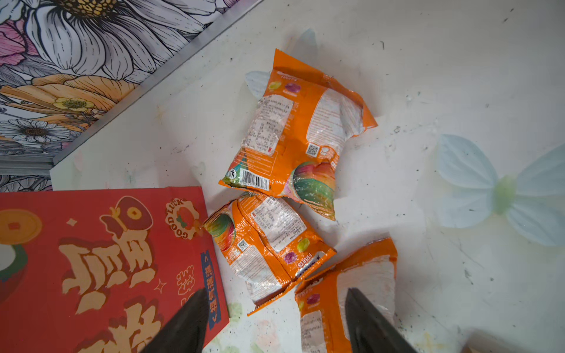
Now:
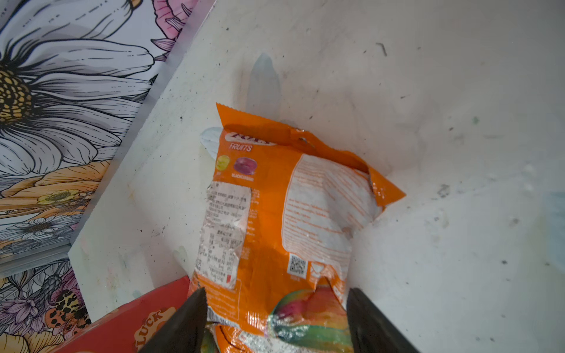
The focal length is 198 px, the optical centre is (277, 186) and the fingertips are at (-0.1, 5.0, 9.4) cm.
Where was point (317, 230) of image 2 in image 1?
[331, 124]
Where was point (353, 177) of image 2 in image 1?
[354, 106]
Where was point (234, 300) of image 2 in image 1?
[271, 162]
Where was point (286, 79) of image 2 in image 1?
[322, 49]
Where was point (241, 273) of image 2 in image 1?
[278, 147]
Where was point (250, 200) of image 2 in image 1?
[291, 108]
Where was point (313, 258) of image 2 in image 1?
[325, 142]
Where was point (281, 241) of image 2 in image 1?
[306, 133]
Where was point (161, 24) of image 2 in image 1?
out of view
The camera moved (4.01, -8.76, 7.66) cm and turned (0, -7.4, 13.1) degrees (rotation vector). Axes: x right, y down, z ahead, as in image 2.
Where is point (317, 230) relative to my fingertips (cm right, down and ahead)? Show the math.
In image 1: (331, 124)
Lens distortion: small, but non-square pixels can throw off triangulation
Estimated depth: about 10.2 cm
Right of the camera: about 2.1 cm
Down from the camera: about 2.1 cm
Offset = (right, down, depth) - fingertips = (2.1, 2.1, 10.2) - (-0.1, 5.0, 9.4) = (2.2, -2.9, 0.8) cm
Would the fingertips close on that exact spot? no
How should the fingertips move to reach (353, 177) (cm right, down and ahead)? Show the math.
In image 1: (354, 106)
Lens distortion: small, but non-square pixels can throw off triangulation
Estimated depth: about 10.6 cm
Right of the camera = (x - centre x) * depth / focal length = (353 - 277) * 10.6 / 198 = 4.1 cm
Down from the camera = (y - centre y) * depth / focal length = (177 - 186) * 10.6 / 198 = -0.5 cm
Offset = (right, down, depth) - fingertips = (4.1, -0.5, 10.6) - (-0.1, 5.0, 9.4) = (4.2, -5.5, 1.2) cm
Would the fingertips close on that exact spot? no
